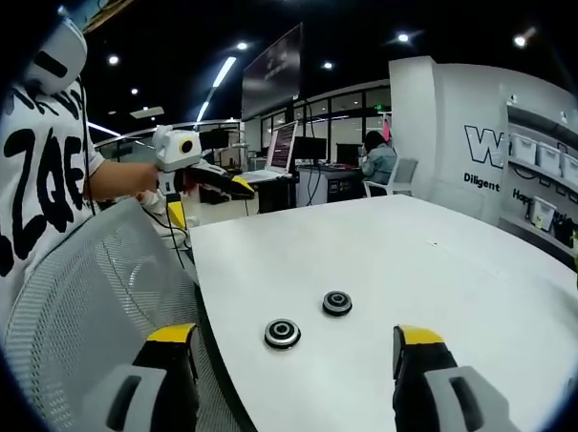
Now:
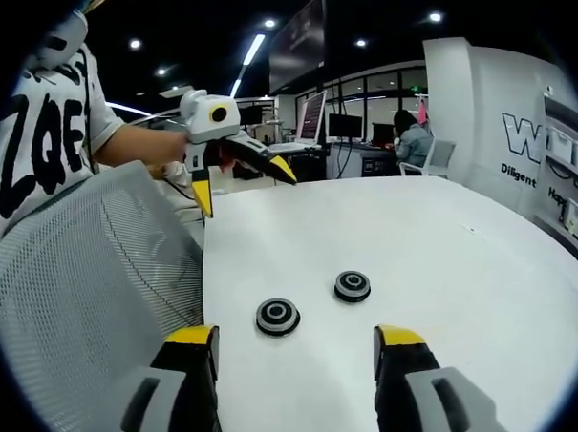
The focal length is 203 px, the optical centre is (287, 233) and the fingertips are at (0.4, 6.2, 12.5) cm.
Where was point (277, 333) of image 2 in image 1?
[283, 347]
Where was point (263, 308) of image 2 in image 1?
[270, 327]
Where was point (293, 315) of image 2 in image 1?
[295, 331]
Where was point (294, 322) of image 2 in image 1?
[297, 337]
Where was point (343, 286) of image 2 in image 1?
[330, 304]
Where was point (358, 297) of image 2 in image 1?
[343, 311]
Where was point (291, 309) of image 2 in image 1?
[293, 326]
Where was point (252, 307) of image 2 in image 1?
[258, 327]
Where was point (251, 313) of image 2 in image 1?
[258, 331]
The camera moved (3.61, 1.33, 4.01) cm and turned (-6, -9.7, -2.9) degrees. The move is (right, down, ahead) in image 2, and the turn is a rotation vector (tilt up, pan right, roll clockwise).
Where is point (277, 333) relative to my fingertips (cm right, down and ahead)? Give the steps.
Same point in image 1: (283, 347)
Lens distortion: significant, but it mostly cancels in the depth
Corrected for the turn = (283, 347) rotated by (6, 9.7, 2.9) degrees = (312, 322)
Parallax in x = 312 - 277 = 35 px
Pixels from centre = 312 - 287 = 25 px
Depth = (focal length × move right - pixels from centre × move ahead) / parallax = (203 × 3.61 - 25 × 4.01) / 35 = (732.83 - 100.25) / 35 = 632.58 / 35 = 18.1 cm
Right of the camera ≈ -1.0 cm
Down from the camera ≈ 9.8 cm
From the fingertips = (right, down, depth) - fingertips = (-1.0, 9.8, 18.1) - (0.4, 6.2, 12.5) = (-1.4, 3.6, 5.6) cm
Would closing now pinch that exact spot? no
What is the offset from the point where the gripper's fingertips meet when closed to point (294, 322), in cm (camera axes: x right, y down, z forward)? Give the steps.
Same point in image 1: (297, 337)
Lens distortion: small
Corrected for the turn = (297, 337) rotated by (6, 9.7, 2.9) degrees = (326, 314)
Parallax in x = 326 - 294 = 32 px
Pixels from centre = 326 - 287 = 39 px
Depth = (focal length × move right - pixels from centre × move ahead) / parallax = (203 × 3.61 - 39 × 4.01) / 32 = (732.83 - 156.39) / 32 = 576.44 / 32 = 18.0 cm
Right of the camera ≈ 0.7 cm
Down from the camera ≈ 8.5 cm
From the fingertips = (right, down, depth) - fingertips = (0.7, 8.5, 18.0) - (0.4, 6.2, 12.5) = (0.3, 2.3, 5.5) cm
Would closing now pinch that exact spot? no
